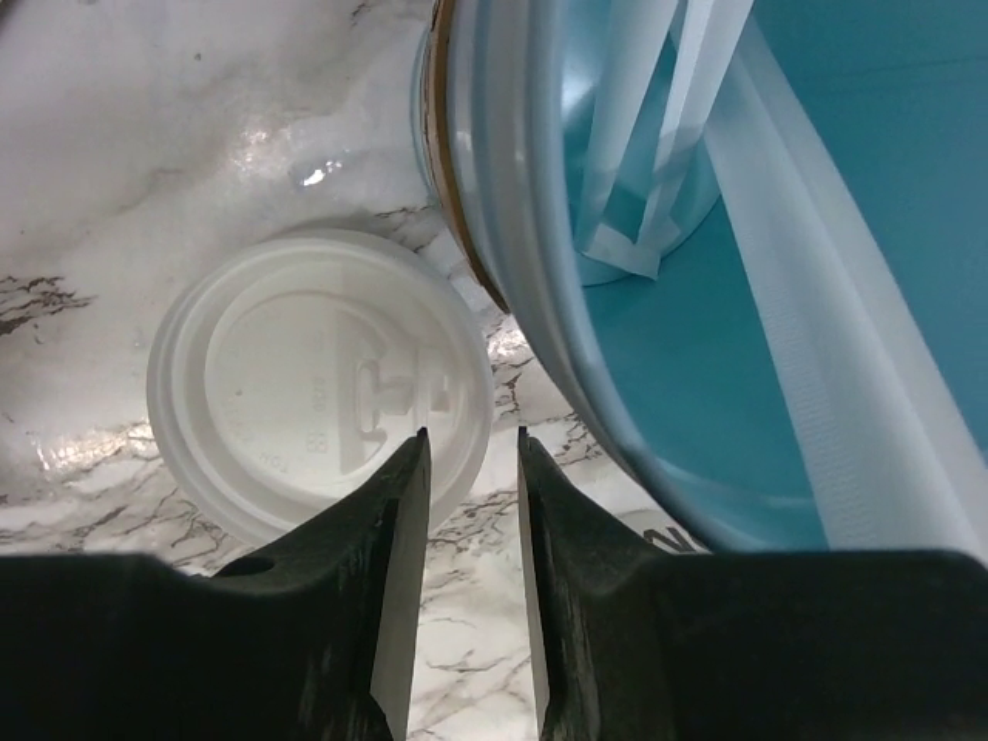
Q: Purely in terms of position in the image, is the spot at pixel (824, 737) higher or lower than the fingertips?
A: lower
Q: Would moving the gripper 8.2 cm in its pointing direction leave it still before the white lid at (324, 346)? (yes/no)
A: no
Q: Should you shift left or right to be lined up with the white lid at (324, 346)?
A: left
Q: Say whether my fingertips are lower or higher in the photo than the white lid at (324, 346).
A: lower
